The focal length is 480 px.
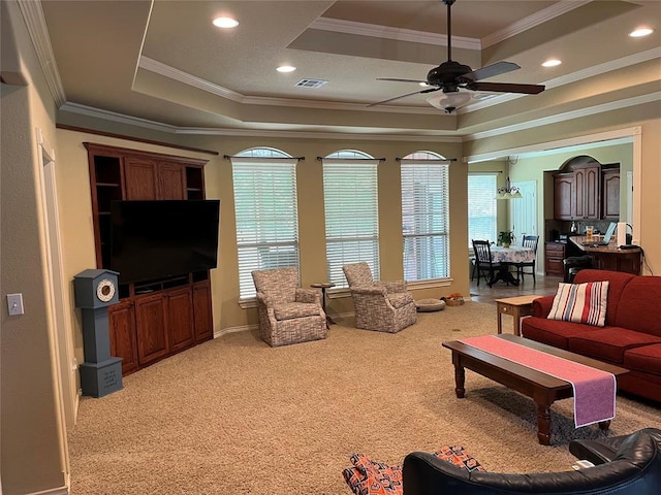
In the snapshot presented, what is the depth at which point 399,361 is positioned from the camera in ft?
16.8

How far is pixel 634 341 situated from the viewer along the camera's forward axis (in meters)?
3.88

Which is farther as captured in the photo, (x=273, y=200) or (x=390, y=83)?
(x=273, y=200)

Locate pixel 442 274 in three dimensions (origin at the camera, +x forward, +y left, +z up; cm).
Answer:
(816, -192, -47)

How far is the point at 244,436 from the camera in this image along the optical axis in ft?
11.5

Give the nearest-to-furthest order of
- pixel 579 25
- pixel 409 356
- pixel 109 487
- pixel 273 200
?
pixel 109 487, pixel 579 25, pixel 409 356, pixel 273 200

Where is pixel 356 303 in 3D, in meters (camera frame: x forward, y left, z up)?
(6.61, -0.37, -0.78)

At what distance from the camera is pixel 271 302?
6012 mm

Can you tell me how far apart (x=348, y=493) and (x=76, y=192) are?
3526 millimetres

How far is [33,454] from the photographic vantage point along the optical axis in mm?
2732

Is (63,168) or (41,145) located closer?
(41,145)

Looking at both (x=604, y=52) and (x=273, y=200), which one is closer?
(x=604, y=52)

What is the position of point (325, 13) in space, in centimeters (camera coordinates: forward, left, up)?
(401, 4, 197)

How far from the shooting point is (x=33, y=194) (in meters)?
2.63

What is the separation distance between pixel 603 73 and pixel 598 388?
3.70m

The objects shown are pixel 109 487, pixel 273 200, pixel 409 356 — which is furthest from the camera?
pixel 273 200

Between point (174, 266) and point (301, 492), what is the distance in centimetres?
329

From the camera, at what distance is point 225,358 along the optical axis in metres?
5.43

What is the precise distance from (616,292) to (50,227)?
16.6 feet

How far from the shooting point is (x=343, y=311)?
7352 millimetres

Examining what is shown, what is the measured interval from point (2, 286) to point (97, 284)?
1.74 meters

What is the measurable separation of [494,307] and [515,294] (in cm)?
146

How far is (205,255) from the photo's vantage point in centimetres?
578
